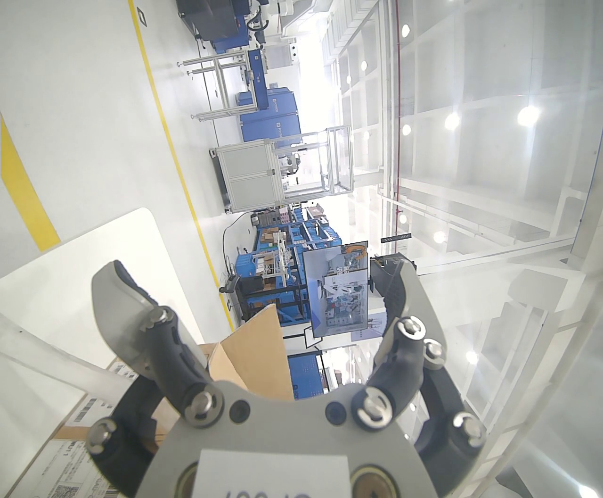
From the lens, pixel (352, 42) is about 728.9 centimetres away.
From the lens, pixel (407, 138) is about 635.5 centimetres away.
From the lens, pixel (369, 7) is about 613.2 centimetres away.
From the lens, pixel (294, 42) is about 738.0 centimetres away.
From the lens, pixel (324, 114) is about 831.4 centimetres away.
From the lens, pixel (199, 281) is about 210.8 centimetres away.
